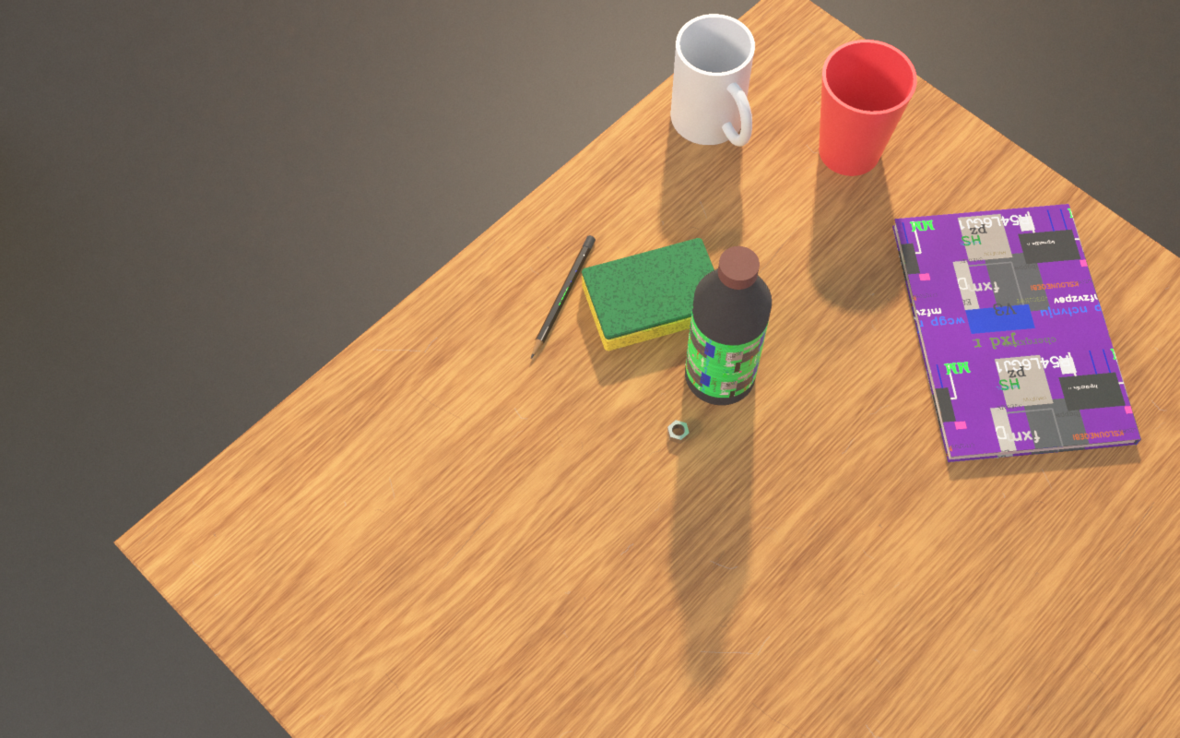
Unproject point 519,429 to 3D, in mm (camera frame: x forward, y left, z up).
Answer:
(1168, 59, -51)

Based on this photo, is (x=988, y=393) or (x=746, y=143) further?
(x=746, y=143)

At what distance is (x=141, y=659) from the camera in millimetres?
1723

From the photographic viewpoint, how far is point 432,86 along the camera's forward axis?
2.13m

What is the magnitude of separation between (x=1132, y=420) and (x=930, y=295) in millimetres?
195

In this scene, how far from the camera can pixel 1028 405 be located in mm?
1163

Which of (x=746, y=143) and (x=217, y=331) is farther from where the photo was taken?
(x=217, y=331)

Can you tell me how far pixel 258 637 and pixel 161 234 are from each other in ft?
3.50

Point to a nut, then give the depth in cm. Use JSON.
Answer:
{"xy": [678, 437], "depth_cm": 115.5}

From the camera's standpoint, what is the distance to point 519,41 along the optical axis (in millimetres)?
2170

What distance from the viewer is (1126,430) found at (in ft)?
3.78

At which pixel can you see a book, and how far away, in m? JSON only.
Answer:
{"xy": [1012, 334], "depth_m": 1.194}

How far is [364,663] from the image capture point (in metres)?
1.08

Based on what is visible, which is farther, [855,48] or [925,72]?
[925,72]

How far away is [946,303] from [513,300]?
37.7 centimetres

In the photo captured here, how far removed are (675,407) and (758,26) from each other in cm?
42.5

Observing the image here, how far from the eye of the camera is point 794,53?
1.35m

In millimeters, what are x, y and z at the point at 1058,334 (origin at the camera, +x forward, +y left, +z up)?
(1194, -402, 30)

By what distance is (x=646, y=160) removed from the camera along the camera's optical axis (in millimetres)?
1294
